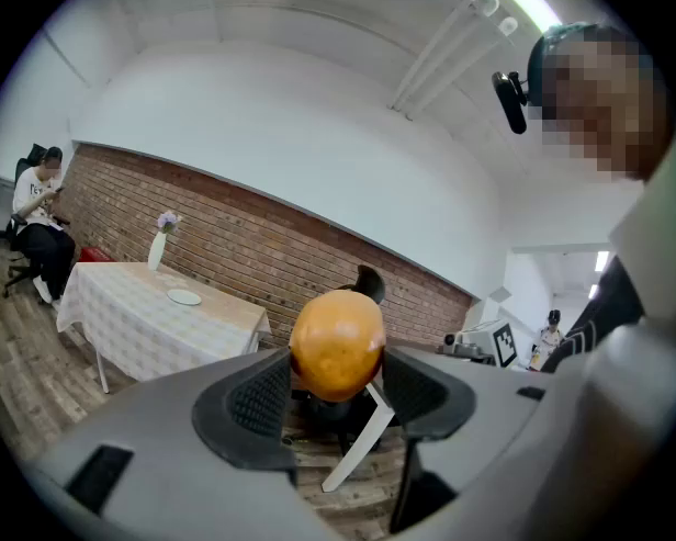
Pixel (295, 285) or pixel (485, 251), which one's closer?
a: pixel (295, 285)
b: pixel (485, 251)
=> a
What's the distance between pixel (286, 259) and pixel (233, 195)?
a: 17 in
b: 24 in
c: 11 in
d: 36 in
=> b
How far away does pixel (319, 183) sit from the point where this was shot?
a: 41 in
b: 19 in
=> a
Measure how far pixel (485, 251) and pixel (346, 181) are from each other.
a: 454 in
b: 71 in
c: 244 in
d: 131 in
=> b
